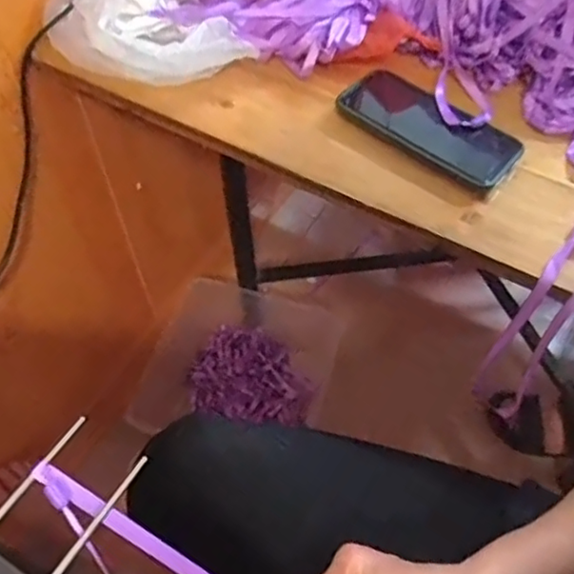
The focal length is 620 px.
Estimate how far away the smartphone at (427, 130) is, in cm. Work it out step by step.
Edge pixels: (349, 87), (508, 174)
Physical size parallel to the image plane: about 16.5 cm
Size in the image = sqrt((508 - 349)^2 + (174 - 87)^2) = 181 px
Depth = focal length * physical size / size in the image = 620 * 16.5 / 181 = 56.5 cm
